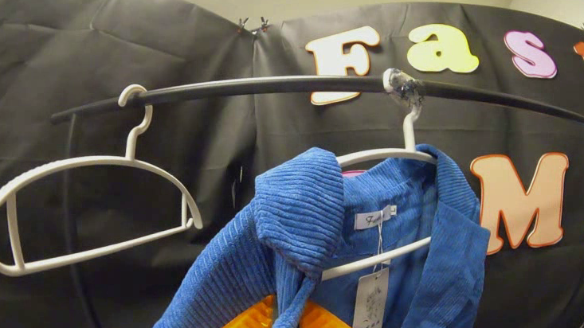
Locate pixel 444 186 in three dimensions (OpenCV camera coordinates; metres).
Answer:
(0.137, 0.021, 0.200)

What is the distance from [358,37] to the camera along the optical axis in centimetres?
73.5

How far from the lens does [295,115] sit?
2.592 ft

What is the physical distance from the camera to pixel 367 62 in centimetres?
70.3

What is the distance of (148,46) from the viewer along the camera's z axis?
0.556m

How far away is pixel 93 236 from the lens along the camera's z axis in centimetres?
40.8

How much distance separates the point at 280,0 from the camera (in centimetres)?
158.7

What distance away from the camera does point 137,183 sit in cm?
52.2

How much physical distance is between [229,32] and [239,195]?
0.700 metres

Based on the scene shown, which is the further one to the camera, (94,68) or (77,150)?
(94,68)

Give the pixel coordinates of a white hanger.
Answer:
(387, 153)

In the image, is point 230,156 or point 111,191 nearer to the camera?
point 111,191

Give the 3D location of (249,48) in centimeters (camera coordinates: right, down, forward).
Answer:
(-16.7, -53.8, 93.0)

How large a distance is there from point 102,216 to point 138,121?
0.891 ft

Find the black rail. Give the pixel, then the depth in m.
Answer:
[255,85], 0.208 m

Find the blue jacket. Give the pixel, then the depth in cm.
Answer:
(334, 240), 11.9 cm

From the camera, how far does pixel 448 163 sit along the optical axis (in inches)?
8.17

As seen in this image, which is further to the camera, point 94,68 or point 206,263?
point 94,68

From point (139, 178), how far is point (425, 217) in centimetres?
58.1

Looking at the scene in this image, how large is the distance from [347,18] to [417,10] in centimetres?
26.1
